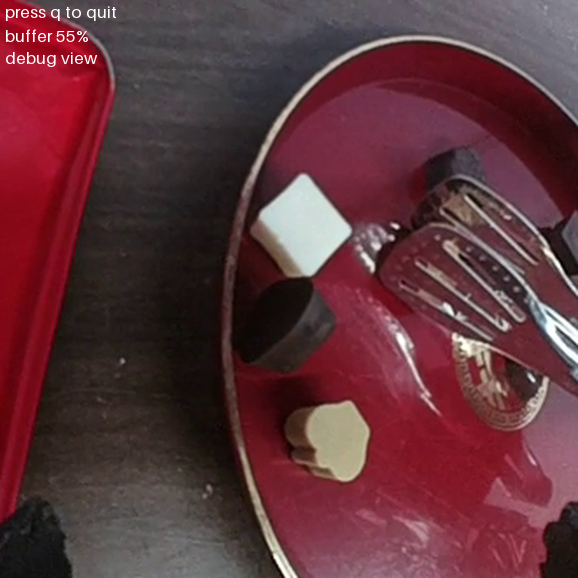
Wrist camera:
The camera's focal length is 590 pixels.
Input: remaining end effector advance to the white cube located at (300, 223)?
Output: 12.0cm
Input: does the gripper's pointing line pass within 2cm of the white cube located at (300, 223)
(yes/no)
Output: yes
